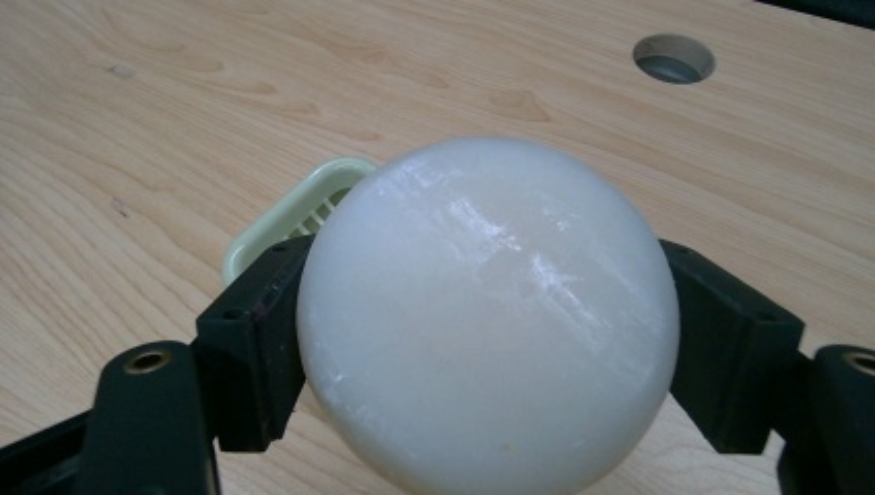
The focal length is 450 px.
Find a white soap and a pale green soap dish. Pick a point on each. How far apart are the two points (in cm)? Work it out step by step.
White soap: at (488, 300), depth: about 6.8 cm
Pale green soap dish: at (294, 219), depth: about 20.4 cm
Gap across the image: about 7.5 cm
Depth gap = 20.4 - 6.8 = 13.6 cm
Straight-line distance = sqrt(gap across the image^2 + depth gap^2) = sqrt(7.5^2 + 13.6^2) = 15.5 cm
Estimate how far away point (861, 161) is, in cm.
23.5
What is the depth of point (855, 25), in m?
0.306
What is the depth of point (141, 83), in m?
0.302
